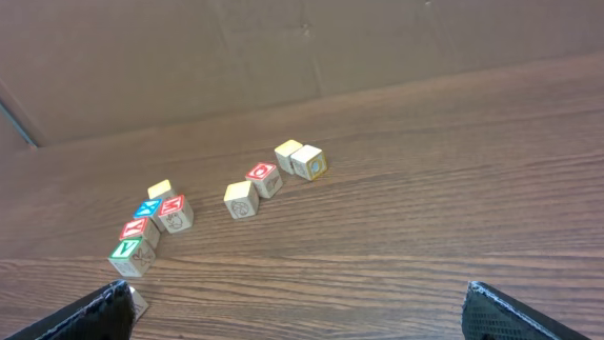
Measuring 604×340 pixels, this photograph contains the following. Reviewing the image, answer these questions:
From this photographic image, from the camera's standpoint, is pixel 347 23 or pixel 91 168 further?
pixel 91 168

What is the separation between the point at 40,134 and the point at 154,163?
50.8 cm

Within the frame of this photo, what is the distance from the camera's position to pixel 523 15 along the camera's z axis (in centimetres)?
49.2

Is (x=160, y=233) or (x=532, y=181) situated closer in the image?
(x=532, y=181)

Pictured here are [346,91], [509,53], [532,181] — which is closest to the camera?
[532,181]

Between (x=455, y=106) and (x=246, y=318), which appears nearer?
(x=246, y=318)

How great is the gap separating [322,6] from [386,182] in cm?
32.3

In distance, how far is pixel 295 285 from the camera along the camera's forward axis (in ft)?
1.004

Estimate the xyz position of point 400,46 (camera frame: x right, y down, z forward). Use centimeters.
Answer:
(15.8, -19.8, 55.4)

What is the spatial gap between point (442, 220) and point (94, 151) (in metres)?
0.740

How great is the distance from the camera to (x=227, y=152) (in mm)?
561

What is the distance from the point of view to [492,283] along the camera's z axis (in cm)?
25.8

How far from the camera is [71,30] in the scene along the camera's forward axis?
26.53 inches

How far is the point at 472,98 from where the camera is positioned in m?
0.485

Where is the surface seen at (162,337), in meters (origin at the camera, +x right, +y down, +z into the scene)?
(-0.125, 0.150, 0.299)

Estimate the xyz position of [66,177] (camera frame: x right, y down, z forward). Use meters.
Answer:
(-0.470, 0.015, 0.668)

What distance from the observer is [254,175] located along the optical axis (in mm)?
418

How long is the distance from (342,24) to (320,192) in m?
0.304

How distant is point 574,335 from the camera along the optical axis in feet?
0.211

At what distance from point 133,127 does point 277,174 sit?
1.711ft

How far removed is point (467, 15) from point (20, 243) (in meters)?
0.752

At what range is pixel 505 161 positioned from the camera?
363 mm

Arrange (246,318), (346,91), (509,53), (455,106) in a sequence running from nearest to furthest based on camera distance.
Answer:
1. (246,318)
2. (455,106)
3. (509,53)
4. (346,91)
